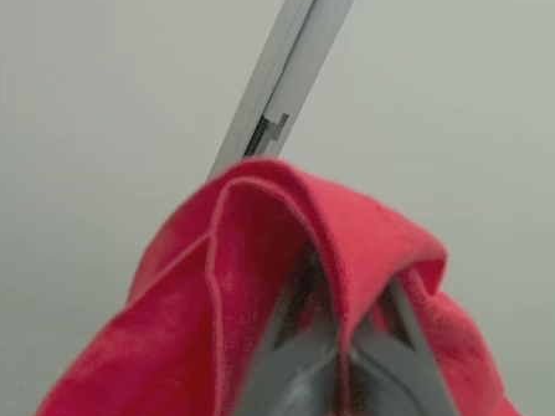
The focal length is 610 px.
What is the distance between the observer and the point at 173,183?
2.293ft

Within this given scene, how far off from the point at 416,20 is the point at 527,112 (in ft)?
0.689

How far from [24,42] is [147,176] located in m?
0.178

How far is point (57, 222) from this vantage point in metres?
0.682

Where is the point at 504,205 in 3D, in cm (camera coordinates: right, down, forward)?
(32.2, -0.4, 82.5)

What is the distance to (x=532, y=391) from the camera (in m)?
0.999

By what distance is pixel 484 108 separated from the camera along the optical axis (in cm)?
75.6

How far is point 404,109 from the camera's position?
0.732 meters

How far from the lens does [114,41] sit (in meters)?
0.620

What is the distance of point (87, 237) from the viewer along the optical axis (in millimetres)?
699

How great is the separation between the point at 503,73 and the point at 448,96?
0.262ft

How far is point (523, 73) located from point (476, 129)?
93 millimetres

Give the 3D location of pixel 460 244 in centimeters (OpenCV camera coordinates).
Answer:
(25.8, 5.1, 83.1)

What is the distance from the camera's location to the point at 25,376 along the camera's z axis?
40.9 cm

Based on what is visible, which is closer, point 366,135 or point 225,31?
point 225,31

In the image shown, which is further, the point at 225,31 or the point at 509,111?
the point at 509,111

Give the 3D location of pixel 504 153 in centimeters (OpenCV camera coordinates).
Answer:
(30.9, -7.5, 79.0)

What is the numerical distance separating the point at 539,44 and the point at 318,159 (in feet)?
1.053

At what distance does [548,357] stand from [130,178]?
0.736 m

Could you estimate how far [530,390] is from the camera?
99.4 cm
